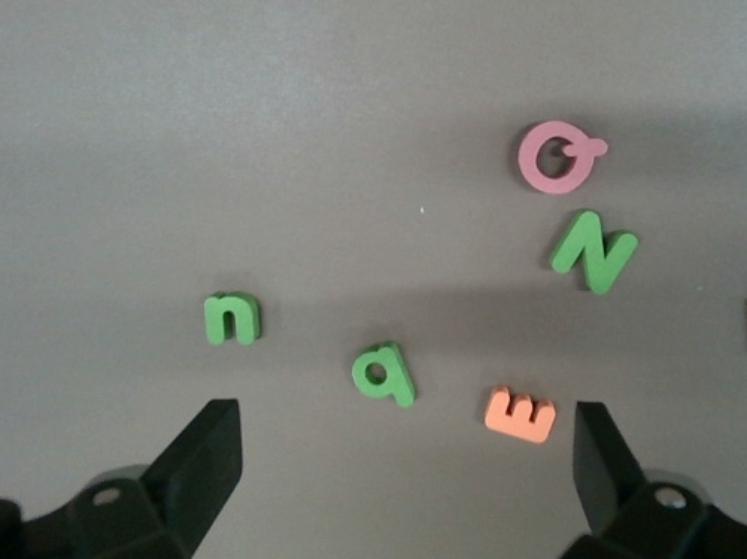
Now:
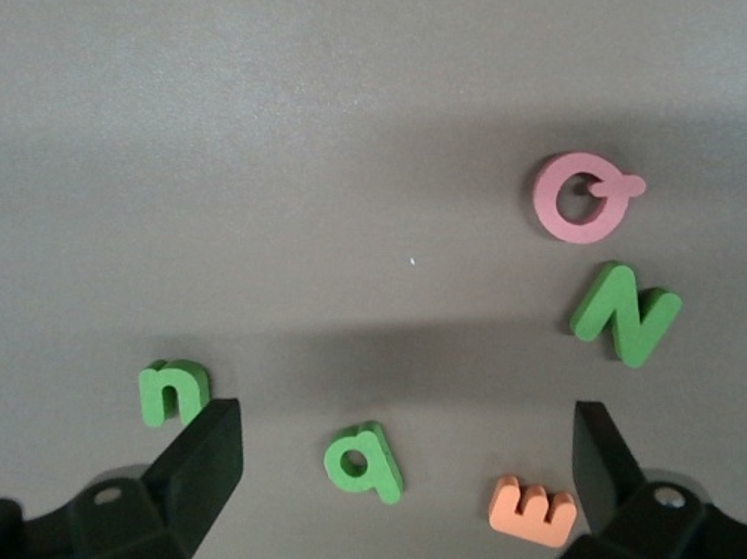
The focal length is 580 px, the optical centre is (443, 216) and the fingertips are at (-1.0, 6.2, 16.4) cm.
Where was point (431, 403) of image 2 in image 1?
[438, 326]
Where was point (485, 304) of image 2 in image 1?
[480, 245]
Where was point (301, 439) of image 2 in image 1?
[333, 353]
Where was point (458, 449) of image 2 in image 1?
[460, 363]
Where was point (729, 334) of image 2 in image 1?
[678, 268]
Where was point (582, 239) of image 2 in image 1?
[557, 190]
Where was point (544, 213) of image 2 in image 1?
[527, 171]
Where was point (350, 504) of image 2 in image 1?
[373, 407]
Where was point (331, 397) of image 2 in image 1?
[357, 321]
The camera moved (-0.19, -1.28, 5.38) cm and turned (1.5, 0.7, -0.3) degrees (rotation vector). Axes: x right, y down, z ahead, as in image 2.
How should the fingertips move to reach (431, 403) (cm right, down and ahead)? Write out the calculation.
Same point in image 1: (438, 326)
Lens distortion: small
With the camera's turn undone = (438, 326) rotated by (-1.5, -0.7, 0.3) degrees = (430, 342)
Disparity in y = 342 - 403 = -61 px
Pixels from centre = 342 - 216 = 126 px
Depth = (focal length * move down - pixels from centre * move ahead) / disparity = (580 * (-1.28) - 126 * 5.38) / (-61) = (-742.4 - 677.88) / (-61) = -1420.28 / (-61) = 23.3 cm
Right of the camera = (x - centre x) * depth / focal length = (431 - 443) * 23.3 / 580 = -0.5 cm
Down from the camera = (y - centre y) * depth / focal length = (403 - 216) * 23.3 / 580 = 7.5 cm
From the fingertips = (right, down, depth) - fingertips = (-0.5, 7.5, 23.3) - (-1.0, 6.2, 16.4) = (0.5, 1.3, 6.9) cm
Would the fingertips close on that exact spot? no
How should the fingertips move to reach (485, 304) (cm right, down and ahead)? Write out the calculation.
Same point in image 1: (480, 245)
Lens distortion: small
With the camera's turn undone = (480, 245) rotated by (-1.5, -0.7, 0.3) degrees = (473, 260)
Disparity in y = 260 - 304 = -44 px
Pixels from centre = 260 - 216 = 44 px
Depth = (focal length * move down - pixels from centre * move ahead) / disparity = (580 * (-1.28) - 44 * 5.38) / (-44) = (-742.4 - 236.72) / (-44) = -979.12 / (-44) = 22.3 cm
Right of the camera = (x - centre x) * depth / focal length = (485 - 443) * 22.3 / 580 = 1.6 cm
Down from the camera = (y - centre y) * depth / focal length = (304 - 216) * 22.3 / 580 = 3.4 cm
From the fingertips = (right, down, depth) - fingertips = (1.6, 3.4, 22.3) - (-1.0, 6.2, 16.4) = (2.6, -2.8, 5.9) cm
Would the fingertips close on that exact spot? no
